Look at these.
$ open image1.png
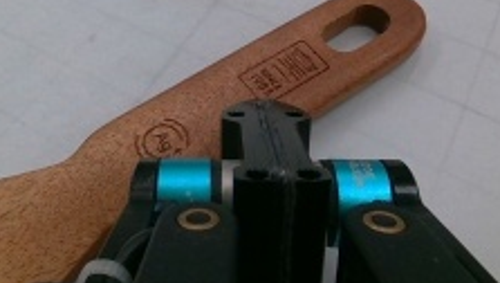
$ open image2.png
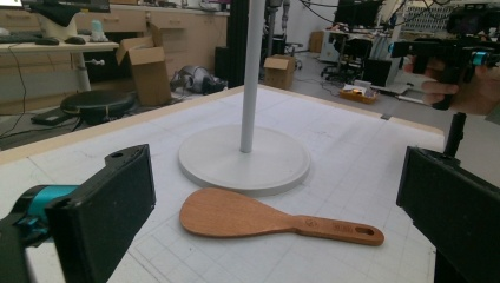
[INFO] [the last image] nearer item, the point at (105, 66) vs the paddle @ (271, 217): The paddle @ (271, 217).
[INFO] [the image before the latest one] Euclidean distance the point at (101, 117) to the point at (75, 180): 29 millimetres.
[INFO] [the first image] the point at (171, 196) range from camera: 74 millimetres.
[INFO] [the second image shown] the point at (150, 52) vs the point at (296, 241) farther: The point at (150, 52).
